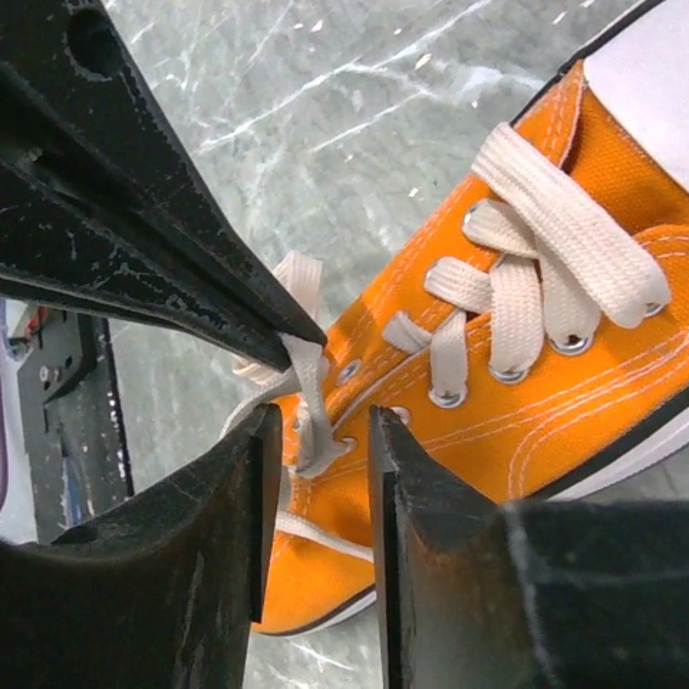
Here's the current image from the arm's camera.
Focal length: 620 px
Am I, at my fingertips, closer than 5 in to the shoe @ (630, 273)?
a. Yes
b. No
a.

